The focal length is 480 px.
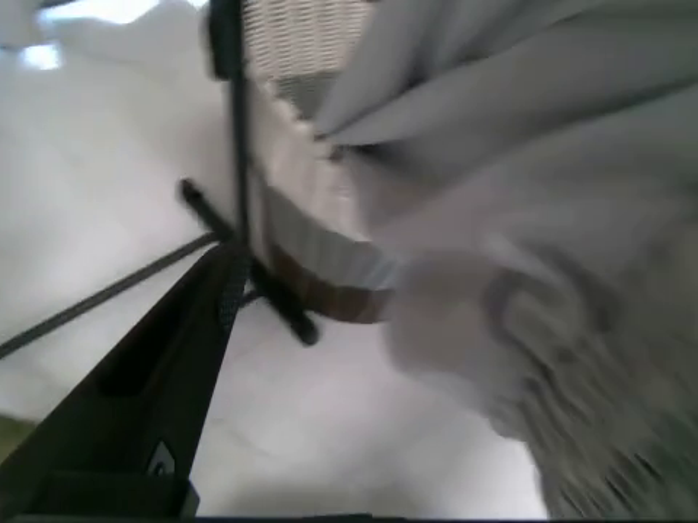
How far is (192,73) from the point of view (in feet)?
3.638

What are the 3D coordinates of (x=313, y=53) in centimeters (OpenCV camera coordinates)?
(-5.2, -31.1, 70.9)

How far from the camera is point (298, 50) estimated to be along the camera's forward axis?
0.699m

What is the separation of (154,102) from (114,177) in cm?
21.3

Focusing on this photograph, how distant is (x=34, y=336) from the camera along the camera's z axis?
77.7 cm

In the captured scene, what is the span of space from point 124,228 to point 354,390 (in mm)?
511

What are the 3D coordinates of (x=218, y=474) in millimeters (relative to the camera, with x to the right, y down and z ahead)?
(-197, 326, 733)

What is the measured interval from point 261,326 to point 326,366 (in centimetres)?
13.6

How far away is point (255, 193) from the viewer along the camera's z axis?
0.693 m

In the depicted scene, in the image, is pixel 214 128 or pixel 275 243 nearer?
pixel 275 243

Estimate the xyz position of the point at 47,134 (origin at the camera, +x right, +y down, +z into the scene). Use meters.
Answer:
(-0.581, -0.246, 0.961)

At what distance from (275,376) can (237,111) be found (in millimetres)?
452

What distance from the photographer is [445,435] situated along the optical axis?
0.827 m

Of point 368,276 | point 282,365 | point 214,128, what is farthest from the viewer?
point 214,128

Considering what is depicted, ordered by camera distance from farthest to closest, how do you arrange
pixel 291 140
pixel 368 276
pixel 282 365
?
pixel 282 365 → pixel 368 276 → pixel 291 140

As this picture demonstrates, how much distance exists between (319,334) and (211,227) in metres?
0.286

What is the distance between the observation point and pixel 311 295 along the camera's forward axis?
2.682 feet

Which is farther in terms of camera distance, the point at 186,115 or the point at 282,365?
the point at 186,115

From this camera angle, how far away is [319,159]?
502 mm

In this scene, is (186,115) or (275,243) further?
(186,115)

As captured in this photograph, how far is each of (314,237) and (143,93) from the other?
2.151 feet

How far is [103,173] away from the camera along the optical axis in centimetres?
94.3

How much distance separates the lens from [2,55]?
1028mm
